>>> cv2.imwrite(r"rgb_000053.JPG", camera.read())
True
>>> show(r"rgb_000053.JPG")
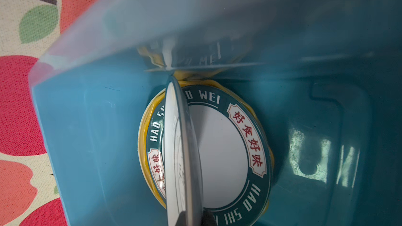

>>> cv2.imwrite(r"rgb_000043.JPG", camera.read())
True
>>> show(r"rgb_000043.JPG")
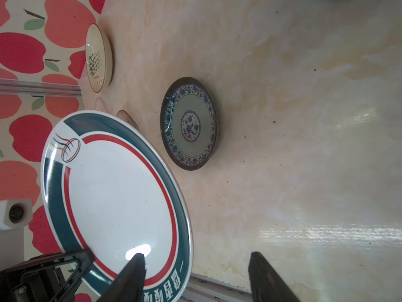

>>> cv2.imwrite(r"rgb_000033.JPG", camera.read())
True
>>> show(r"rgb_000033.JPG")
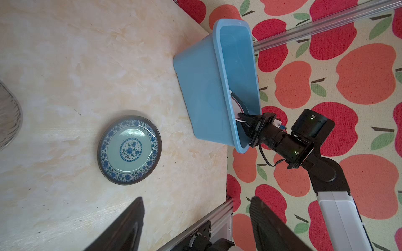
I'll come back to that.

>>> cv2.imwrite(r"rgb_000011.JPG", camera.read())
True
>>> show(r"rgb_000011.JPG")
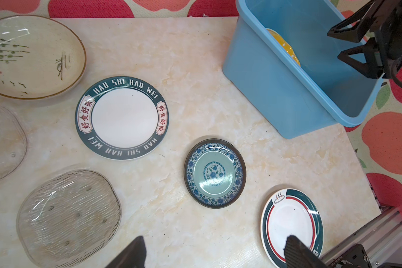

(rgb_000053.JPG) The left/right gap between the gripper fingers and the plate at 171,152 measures 2cm left.
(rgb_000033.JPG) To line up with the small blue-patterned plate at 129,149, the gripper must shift left.
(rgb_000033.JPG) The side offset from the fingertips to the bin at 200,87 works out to 1cm right.
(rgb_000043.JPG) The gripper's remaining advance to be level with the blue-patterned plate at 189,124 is 27cm.
